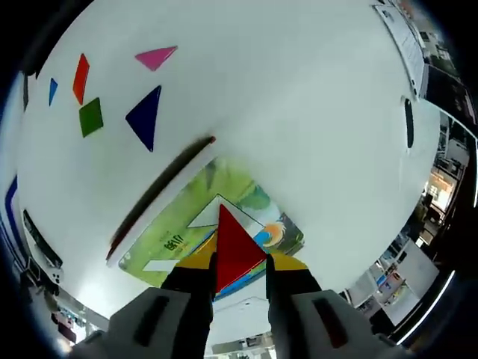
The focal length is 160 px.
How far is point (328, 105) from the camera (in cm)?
13.7
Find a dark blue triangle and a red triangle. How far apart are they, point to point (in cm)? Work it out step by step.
Dark blue triangle: pixel (142, 117), depth ≈ 10.7 cm
Red triangle: pixel (240, 253), depth ≈ 11.8 cm
Difference across the image ≈ 14.0 cm
Depth difference = 11.8 − 10.7 = 1.1 cm
Straight-line distance = √(difference across the image² + depth difference²) = √(14.0² + 1.1²) = 14.0 cm
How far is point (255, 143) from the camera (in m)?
0.139
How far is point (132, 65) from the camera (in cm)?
8.4
